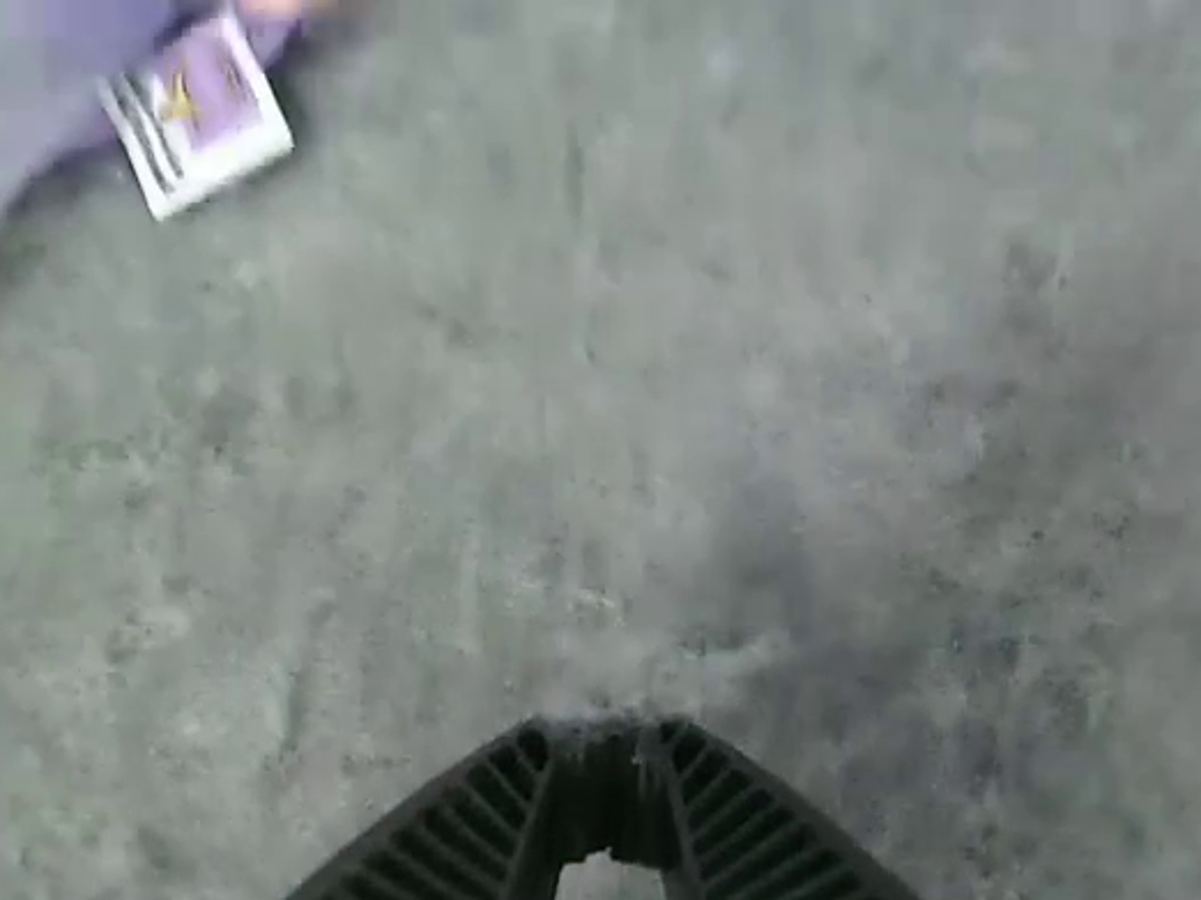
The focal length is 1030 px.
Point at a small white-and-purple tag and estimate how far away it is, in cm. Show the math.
Pixel: (194, 109)
Endpoints: (124, 150), (266, 75)
Span in the image = sqrt((266 - 124)^2 + (150 - 75)^2) = 161 px
Actual span: about 3.2 cm
Depth = focal length * actual span / span in the image = 1030 * 3.2 / 161 = 20.5 cm
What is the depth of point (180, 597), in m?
0.176
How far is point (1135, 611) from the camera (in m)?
0.185
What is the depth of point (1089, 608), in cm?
18.5
